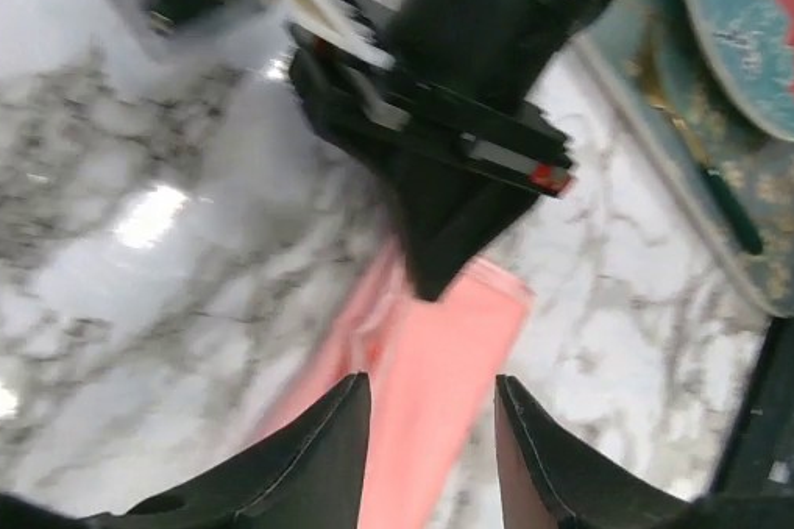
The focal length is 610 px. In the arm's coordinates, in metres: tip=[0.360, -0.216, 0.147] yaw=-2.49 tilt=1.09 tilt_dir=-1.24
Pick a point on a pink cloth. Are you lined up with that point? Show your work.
Pink cloth: at (431, 359)
Spot straight below the gripper: (279, 387)
Gap right in the picture ≈ 0.067 m
Gap up in the picture ≈ 0.013 m
Picture right, in the arm's axes = (cos(yaw), sin(yaw)) = (cos(-2.49), sin(-2.49)) = (-0.795, -0.606)
Picture up, in the arm's axes = (-sin(yaw), cos(yaw)) = (0.606, -0.795)
Move = gap right · picture right + gap up · picture up = 0.067 · (-0.795, -0.606) + 0.013 · (0.606, -0.795) = (-0.045, -0.051) m
Goal = tip + move = (0.360, -0.216) + (-0.045, -0.051) = (0.315, -0.267) m
Distance to move = √((-0.045)² + (-0.051)²) = 0.068 m
Lined up (within 0.02 m)? 0.068 ≥ 0.02, so no
